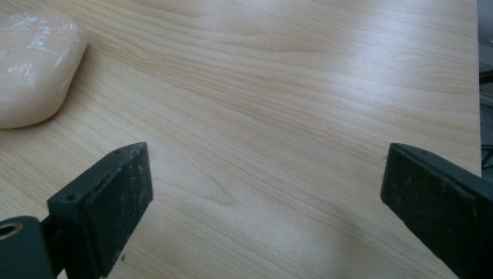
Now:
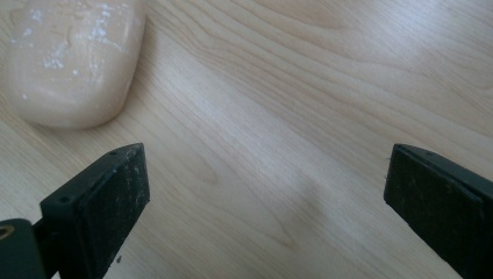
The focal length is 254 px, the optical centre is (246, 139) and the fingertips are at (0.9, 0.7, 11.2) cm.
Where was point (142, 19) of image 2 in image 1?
[82, 39]
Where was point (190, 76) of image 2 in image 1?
[129, 81]
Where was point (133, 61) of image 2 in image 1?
[71, 65]
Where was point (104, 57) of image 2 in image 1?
[40, 59]
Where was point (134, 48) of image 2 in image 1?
[72, 56]
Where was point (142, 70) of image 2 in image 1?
[84, 81]
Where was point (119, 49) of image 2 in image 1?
[55, 54]
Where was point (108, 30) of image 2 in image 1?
[47, 42]
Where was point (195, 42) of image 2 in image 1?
[134, 58]
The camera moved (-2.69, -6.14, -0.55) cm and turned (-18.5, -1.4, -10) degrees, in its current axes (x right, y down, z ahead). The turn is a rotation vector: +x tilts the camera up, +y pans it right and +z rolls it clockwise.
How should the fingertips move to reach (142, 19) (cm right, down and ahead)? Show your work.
In image 1: (82, 39)
Lens distortion: small
With the camera's turn undone = (82, 39) rotated by (18.5, 1.4, 10) degrees = (86, -107)
Parallax in y = -107 − 19 = -126 px
Pixels from centre = -107 − 139 = -246 px
Depth = (focal length × move down − pixels from centre × move ahead) ÷ parallax = (254 × (-6.14) − (-246) × (-0.55)) ÷ (-126) = (-1559.56 − 135.3) ÷ (-126) = -1694.86 ÷ (-126) = 13.5 cm
Right of the camera = (x − centre x) × depth ÷ focal length = (142 − 246) × 13.5 ÷ 254 = -5.5 cm
Down from the camera = (y − centre y) × depth ÷ focal length = (19 − 139) × 13.5 ÷ 254 = -6.4 cm
From the fingertips = (right, down, depth) − fingertips = (-5.5, -6.4, 13.5) − (0.9, 0.7, 11.2) = (-6.4, -7.1, 2.3) cm
If I closed now, would that point be between the fingertips? no
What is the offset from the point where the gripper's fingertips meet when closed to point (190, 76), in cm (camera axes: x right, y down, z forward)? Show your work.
In image 1: (129, 81)
Lens distortion: small
With the camera's turn undone = (129, 81) rotated by (18.5, 1.4, 10) degrees = (140, -37)
Parallax in y = -37 − 76 = -113 px
Pixels from centre = -37 − 139 = -176 px
Depth = (focal length × move down − pixels from centre × move ahead) ÷ parallax = (254 × (-6.14) − (-176) × (-0.55)) ÷ (-113) = (-1559.56 − 96.8) ÷ (-113) = -1656.36 ÷ (-113) = 14.7 cm
Right of the camera = (x − centre x) × depth ÷ focal length = (190 − 246) × 14.7 ÷ 254 = -3.2 cm
Down from the camera = (y − centre y) × depth ÷ focal length = (76 − 139) × 14.7 ÷ 254 = -3.6 cm
From the fingertips = (right, down, depth) − fingertips = (-3.2, -3.6, 14.7) − (0.9, 0.7, 11.2) = (-4.1, -4.3, 3.5) cm
If I closed now, would that point be between the fingertips? no
